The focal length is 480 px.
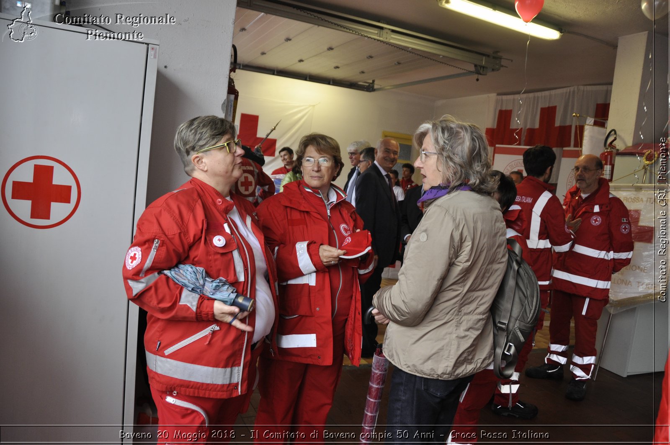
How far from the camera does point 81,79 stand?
1827 millimetres

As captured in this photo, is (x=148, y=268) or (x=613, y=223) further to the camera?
(x=613, y=223)

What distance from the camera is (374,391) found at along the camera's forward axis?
1.95 m

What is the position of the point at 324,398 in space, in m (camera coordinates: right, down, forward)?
(-0.05, 0.76, 2.06)

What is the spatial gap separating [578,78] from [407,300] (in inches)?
274

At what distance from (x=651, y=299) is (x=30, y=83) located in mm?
4282

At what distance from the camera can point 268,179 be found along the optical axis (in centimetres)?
344

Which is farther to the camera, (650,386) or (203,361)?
(650,386)

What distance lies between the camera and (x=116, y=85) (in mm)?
1882

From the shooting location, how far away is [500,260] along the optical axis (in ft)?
5.25

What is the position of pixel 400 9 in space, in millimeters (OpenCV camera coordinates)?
(737, -2387, 5352)

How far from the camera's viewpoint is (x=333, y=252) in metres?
1.90

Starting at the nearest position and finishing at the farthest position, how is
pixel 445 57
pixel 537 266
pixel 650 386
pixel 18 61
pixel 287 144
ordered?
pixel 18 61, pixel 537 266, pixel 650 386, pixel 445 57, pixel 287 144

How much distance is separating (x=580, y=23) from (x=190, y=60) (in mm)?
4440

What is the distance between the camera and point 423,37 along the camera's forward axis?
19.6 feet

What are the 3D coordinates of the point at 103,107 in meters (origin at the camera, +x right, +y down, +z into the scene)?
(-0.90, -0.45, 1.87)

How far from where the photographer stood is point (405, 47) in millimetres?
6465

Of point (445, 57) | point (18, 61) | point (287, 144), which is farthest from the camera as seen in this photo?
point (287, 144)

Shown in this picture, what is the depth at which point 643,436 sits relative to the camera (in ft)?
9.83

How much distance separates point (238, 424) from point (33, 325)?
1.27m

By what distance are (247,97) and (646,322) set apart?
710 cm

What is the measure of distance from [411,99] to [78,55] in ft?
29.4

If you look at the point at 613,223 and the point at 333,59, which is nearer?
the point at 613,223
